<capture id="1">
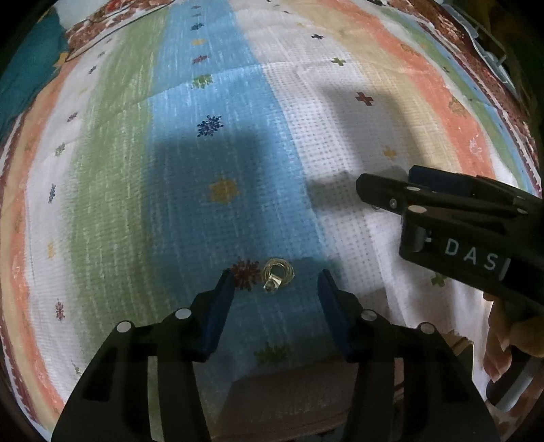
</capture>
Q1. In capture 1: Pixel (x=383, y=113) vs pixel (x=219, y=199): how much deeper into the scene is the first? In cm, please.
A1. ~2.2 centimetres

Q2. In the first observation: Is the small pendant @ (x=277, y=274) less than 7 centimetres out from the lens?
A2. No

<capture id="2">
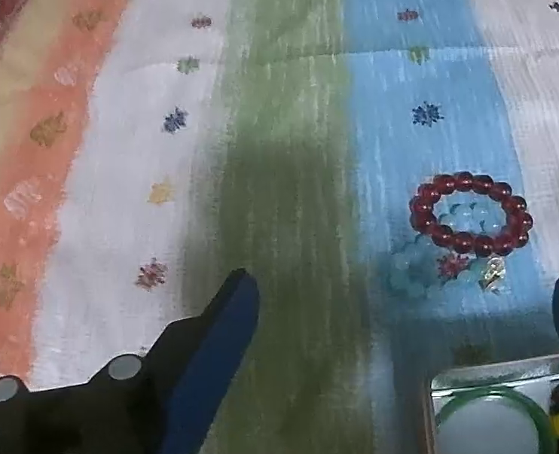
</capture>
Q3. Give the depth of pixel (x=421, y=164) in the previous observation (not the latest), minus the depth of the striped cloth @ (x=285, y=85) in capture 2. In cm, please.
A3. -19.3 centimetres

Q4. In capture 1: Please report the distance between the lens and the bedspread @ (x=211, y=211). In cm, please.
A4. ~13.5 centimetres

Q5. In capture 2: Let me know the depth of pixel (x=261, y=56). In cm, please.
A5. ~36.4 centimetres

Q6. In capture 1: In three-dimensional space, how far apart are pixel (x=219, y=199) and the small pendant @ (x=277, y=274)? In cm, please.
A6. ~6.4 centimetres

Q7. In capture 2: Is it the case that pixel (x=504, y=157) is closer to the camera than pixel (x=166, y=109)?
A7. Yes

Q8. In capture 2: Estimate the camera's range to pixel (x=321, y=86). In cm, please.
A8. ~34.1 centimetres

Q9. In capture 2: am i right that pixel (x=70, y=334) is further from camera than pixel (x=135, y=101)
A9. No

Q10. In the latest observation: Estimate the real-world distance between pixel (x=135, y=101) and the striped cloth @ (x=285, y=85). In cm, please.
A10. ~12.5 centimetres

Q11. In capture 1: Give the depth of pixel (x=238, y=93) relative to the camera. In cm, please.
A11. ~15.6 centimetres

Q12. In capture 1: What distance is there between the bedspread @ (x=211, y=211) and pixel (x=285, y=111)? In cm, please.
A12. ~10.0 centimetres

